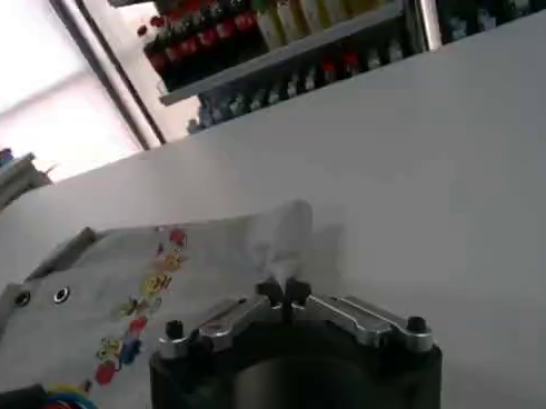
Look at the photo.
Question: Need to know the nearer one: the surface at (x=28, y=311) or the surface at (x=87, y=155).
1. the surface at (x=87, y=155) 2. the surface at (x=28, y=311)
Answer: 2.

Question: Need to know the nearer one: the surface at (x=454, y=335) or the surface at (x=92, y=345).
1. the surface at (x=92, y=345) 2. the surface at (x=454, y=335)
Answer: 2.

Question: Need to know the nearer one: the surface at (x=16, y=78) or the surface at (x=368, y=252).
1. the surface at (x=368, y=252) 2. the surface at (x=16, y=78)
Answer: 1.

